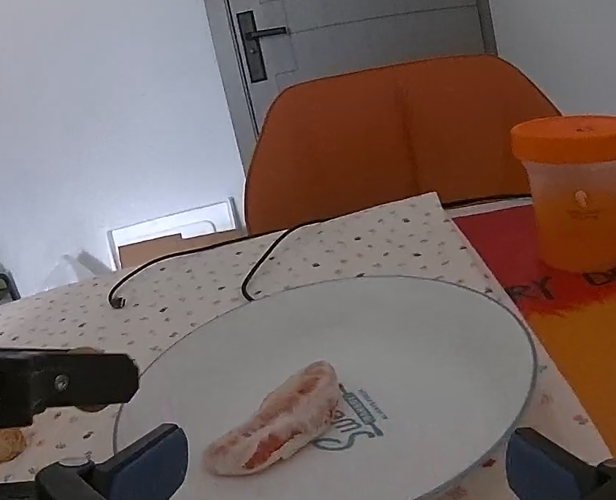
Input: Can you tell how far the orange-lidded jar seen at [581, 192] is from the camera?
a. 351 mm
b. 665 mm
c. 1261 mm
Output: a. 351 mm
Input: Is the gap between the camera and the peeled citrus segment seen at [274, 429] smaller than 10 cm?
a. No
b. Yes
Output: a. No
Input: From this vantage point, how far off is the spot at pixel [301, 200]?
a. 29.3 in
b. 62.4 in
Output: a. 29.3 in
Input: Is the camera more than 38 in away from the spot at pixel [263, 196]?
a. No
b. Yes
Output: a. No
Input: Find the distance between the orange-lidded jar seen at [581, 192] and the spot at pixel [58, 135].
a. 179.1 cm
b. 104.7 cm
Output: a. 179.1 cm
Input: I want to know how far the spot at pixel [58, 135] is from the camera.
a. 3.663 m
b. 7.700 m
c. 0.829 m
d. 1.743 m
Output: d. 1.743 m
